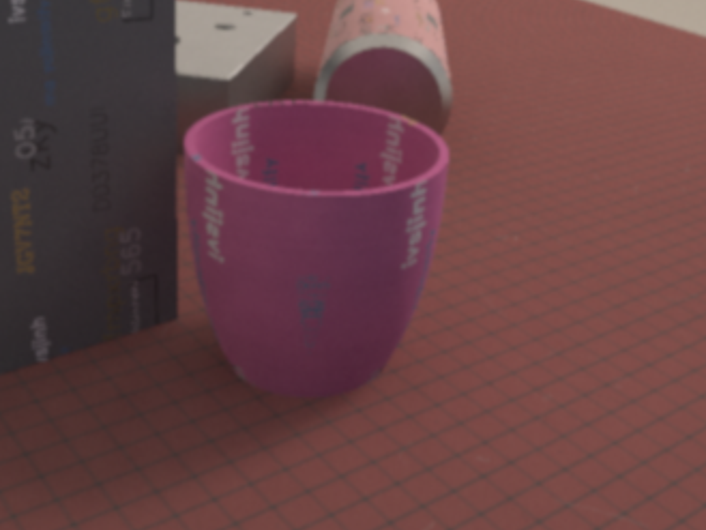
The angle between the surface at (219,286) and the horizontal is 81°.
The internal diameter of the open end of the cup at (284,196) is 60 mm.
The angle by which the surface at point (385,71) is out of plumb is 0°.
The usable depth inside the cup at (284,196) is 55 mm.
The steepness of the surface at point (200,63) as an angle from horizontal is 1°.
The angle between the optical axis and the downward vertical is 62°.
